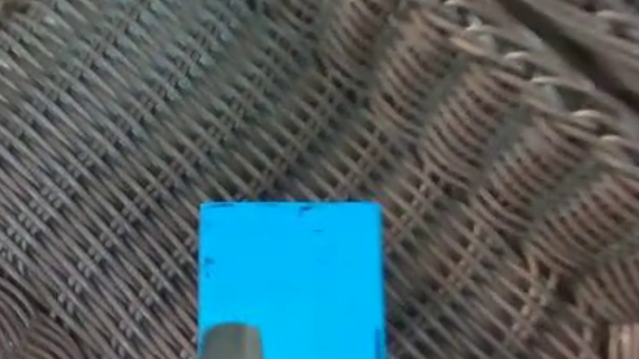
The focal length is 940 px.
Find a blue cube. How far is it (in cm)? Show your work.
Location: (291, 269)
Edge pixels: (199, 295), (383, 295)
Span in pixels = 383 - 199 = 184 px
Real span ≈ 4.9 cm
Distance from the camera = focal length * real span / span in pixels = 940 * 4.9 / 184 = 25.0 cm
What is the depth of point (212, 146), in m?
0.314
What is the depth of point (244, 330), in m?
0.115
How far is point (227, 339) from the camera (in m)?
0.111
